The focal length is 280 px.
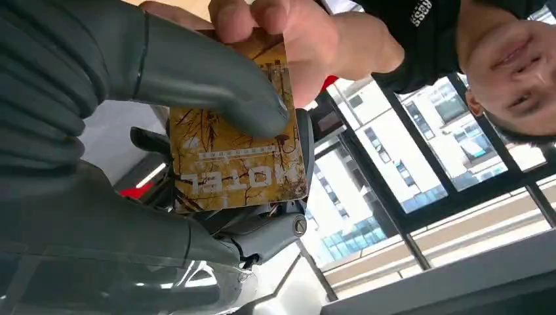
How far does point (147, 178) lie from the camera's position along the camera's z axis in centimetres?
344.6

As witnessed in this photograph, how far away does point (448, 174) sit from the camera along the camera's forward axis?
10.088 ft

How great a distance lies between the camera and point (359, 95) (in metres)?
3.834

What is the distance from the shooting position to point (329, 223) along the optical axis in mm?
4130

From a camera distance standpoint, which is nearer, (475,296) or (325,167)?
(475,296)

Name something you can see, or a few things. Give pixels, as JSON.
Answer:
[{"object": "yellow-brown hotel card", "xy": [237, 158]}]

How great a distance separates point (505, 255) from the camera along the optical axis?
270.0 centimetres

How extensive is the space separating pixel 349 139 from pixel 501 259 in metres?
1.909

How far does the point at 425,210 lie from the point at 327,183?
4.302 feet

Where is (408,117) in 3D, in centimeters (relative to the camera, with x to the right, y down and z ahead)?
(144.5, -46.8, 313.7)

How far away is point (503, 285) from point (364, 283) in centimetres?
181.7

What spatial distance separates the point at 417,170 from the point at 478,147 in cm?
66.4

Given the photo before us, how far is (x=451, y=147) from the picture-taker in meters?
3.072

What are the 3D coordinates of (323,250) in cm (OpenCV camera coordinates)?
(67.1, 134.8, 422.6)

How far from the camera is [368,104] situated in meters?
3.799

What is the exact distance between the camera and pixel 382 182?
3298 millimetres

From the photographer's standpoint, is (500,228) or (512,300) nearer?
(512,300)
